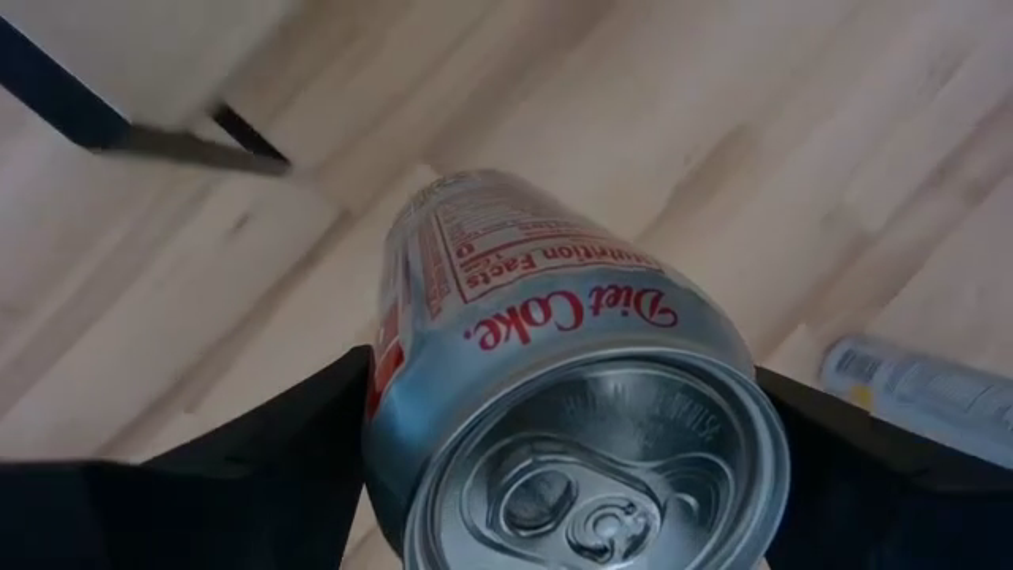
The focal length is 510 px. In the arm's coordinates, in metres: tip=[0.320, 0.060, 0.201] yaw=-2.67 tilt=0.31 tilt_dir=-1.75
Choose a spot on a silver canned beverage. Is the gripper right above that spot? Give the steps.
Silver canned beverage: pixel (575, 448)
Where the gripper would land: (557, 379)
Offset right in the picture ≈ -0.010 m (measured parallel to the ground, though from here the point appears right of the landing spot)
Offset up in the picture ≈ 0.003 m
Picture right, in the arm's axes = (cos(yaw), sin(yaw)) = (cos(-2.67), sin(-2.67)) = (-0.891, -0.454)
Picture up, in the arm's axes = (-sin(yaw), cos(yaw)) = (0.454, -0.891)
Move = offset right × picture right + offset up × picture up = -0.010 × (-0.891, -0.454) + 0.003 × (0.454, -0.891) = (0.010, 0.002) m
New position = tip + move = (0.320, 0.060) + (0.010, 0.002) = (0.330, 0.062) m
Distance to move = √(0.010² + 0.002²) = 0.010 m
Lined up (within 0.02 m)? 0.010 < 0.02, so yes
